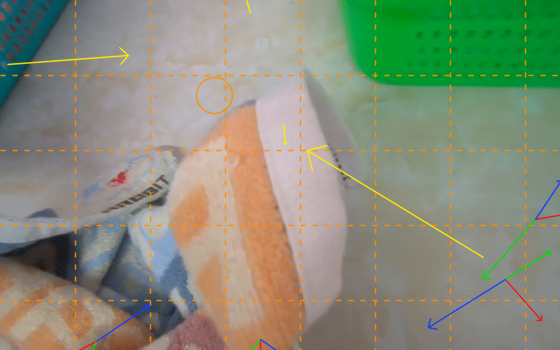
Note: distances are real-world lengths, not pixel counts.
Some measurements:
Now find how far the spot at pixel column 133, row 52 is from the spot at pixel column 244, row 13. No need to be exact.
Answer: 4 inches
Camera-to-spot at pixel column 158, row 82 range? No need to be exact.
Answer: 10 inches
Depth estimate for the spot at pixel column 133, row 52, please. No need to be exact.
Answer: 11 inches
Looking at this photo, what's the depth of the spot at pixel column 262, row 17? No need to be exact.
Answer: 10 inches
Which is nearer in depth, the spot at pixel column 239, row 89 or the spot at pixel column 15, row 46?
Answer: the spot at pixel column 239, row 89
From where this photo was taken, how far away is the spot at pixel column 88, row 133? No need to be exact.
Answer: 9 inches
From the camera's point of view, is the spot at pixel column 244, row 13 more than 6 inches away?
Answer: yes
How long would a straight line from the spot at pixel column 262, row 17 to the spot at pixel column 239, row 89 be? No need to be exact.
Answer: 3 inches
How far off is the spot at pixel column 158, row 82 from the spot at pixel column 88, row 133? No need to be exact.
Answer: 3 inches
